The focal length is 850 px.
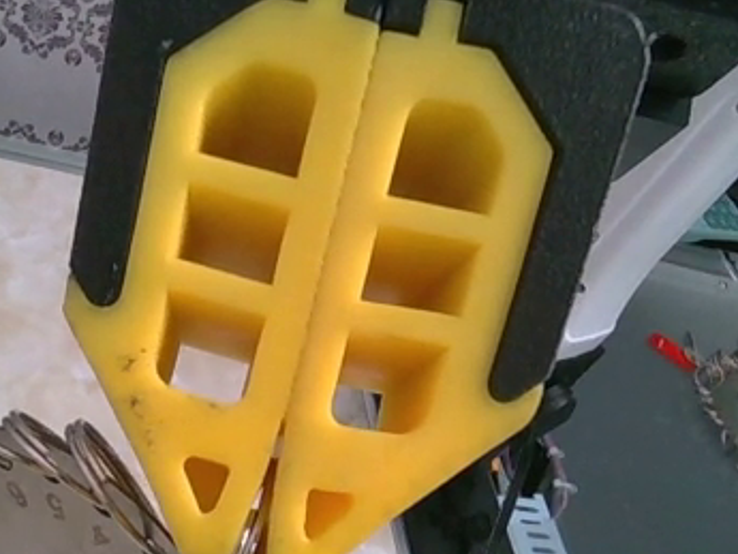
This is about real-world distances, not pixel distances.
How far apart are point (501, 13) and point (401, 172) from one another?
20 millimetres

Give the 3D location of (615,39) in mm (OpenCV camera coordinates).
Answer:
(24, -23, 88)

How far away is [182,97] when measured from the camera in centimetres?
8.4

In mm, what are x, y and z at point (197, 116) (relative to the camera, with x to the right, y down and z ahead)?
(-17, -16, 85)

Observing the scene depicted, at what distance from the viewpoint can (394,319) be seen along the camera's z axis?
0.289 feet

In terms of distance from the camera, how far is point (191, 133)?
8.5cm

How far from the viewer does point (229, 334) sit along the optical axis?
92 mm

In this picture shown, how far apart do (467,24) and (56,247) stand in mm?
534

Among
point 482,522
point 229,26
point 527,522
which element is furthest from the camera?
point 527,522

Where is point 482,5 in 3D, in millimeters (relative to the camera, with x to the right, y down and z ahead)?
(11, -26, 86)

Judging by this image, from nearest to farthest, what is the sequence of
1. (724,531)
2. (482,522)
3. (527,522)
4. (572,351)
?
1. (572,351)
2. (482,522)
3. (527,522)
4. (724,531)

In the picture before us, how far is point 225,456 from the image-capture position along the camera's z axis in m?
0.088

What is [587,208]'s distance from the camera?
0.089m

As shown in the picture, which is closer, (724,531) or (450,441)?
(450,441)

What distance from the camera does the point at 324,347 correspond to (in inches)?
3.45

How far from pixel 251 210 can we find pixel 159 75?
0.016m

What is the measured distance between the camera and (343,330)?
8.8cm

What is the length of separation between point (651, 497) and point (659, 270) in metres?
0.329

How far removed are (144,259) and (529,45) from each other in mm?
44

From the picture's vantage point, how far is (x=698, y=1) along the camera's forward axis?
0.376 ft

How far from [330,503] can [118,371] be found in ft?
0.090

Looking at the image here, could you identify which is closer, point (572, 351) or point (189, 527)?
point (189, 527)

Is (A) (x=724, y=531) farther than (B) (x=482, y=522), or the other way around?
(A) (x=724, y=531)
